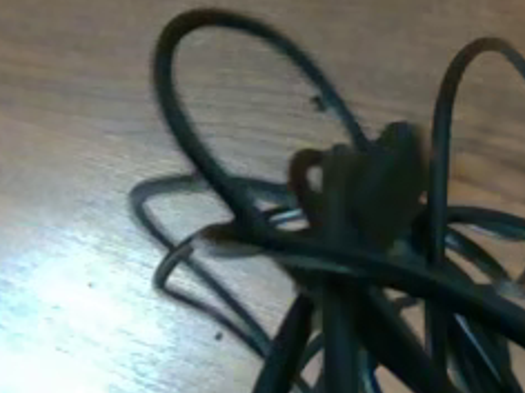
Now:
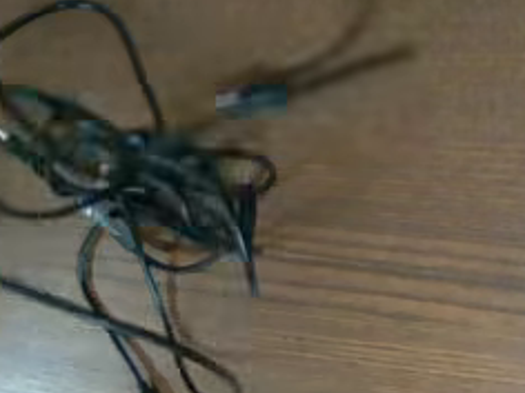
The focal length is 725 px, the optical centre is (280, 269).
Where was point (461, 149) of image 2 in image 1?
out of view
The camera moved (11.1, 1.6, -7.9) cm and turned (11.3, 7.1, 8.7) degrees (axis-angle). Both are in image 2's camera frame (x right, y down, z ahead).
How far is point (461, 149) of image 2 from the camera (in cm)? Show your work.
In image 1: out of view, so can't triangulate
Estimated depth ≈ 29.8 cm
